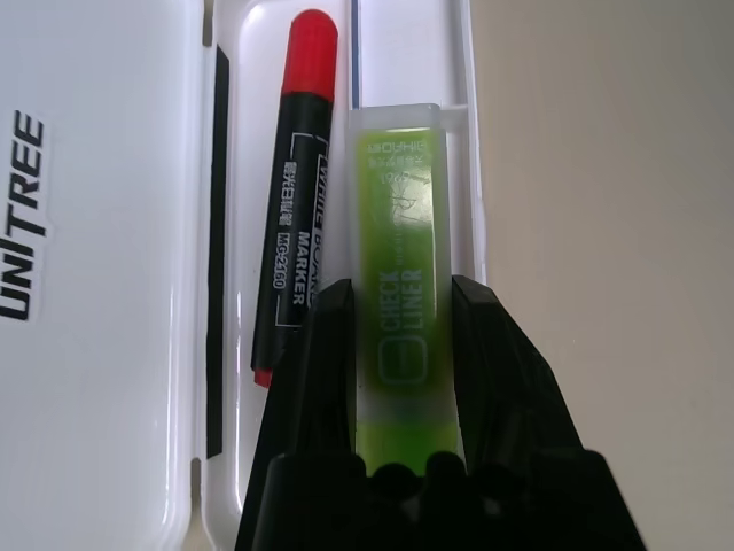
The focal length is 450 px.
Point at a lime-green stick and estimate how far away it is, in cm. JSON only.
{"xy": [398, 229], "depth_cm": 10.5}
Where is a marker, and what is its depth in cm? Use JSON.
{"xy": [296, 229], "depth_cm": 13.7}
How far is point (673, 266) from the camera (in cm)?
13.7
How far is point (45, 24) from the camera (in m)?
0.119
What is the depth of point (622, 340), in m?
0.136
